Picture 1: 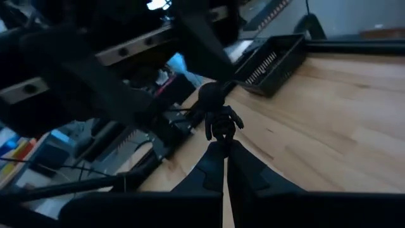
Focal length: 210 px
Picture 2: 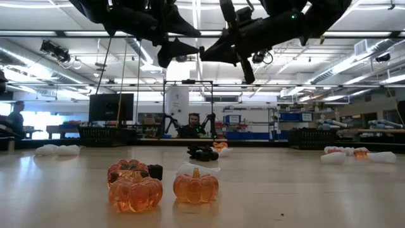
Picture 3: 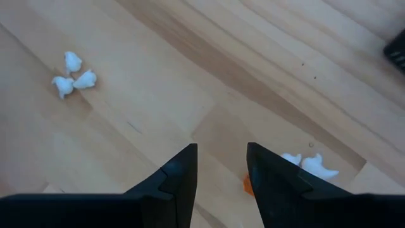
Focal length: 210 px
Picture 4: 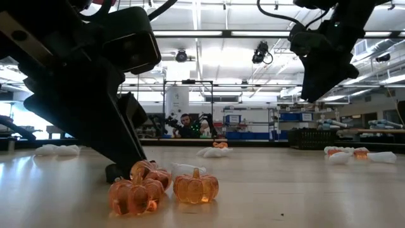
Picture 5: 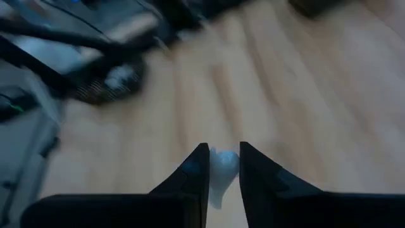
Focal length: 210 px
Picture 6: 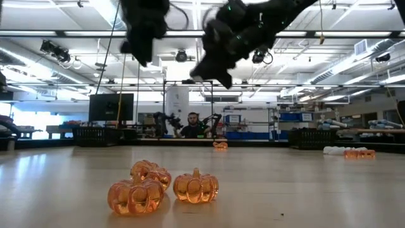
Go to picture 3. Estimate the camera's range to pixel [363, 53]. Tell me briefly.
Somewhere near 21.4 cm.

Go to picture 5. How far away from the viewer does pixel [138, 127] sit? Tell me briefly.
Roughly 38.1 cm.

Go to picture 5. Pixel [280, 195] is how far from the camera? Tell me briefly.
Around 6.0 cm.

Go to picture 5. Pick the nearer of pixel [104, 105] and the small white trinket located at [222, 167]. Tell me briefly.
That's the small white trinket located at [222, 167].

